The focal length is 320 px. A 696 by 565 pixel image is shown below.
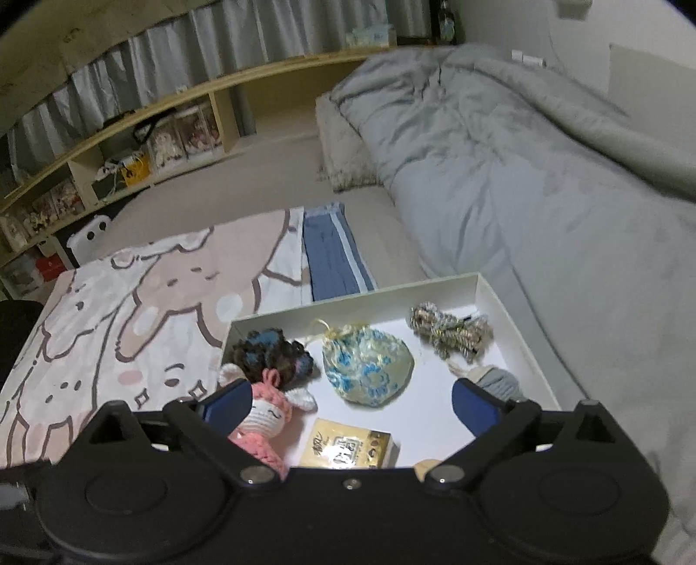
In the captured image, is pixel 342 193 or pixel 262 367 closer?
pixel 262 367

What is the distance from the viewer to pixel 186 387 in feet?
1.158

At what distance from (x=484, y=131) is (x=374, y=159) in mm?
228

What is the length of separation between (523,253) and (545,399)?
0.158 metres

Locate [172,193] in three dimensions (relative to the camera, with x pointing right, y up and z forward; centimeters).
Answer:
(-57.5, 34.4, 86.5)

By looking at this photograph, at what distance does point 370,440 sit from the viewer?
0.254 m

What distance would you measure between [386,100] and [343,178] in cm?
21.1

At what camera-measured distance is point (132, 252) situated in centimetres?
60.9

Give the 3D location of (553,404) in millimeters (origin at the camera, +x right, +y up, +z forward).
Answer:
(167, -87, 228)

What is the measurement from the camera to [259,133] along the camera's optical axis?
1128 mm

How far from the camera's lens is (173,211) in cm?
76.2

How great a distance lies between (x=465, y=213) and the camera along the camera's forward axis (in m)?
0.403

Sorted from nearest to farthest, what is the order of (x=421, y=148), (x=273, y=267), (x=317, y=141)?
(x=273, y=267), (x=421, y=148), (x=317, y=141)

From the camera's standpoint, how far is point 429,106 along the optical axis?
573 mm

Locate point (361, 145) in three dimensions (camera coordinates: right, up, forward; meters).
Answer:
(0.014, 0.368, 0.699)

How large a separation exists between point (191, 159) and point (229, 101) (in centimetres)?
28.1

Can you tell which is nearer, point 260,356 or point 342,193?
point 260,356

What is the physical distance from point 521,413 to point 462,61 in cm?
85.9

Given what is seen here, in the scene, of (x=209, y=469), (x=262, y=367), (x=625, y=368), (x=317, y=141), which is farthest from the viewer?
(x=317, y=141)

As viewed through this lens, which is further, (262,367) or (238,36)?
(238,36)

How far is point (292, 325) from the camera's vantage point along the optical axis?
1.219 feet

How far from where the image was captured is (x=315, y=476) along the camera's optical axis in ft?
0.182

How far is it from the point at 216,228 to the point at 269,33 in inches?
37.80
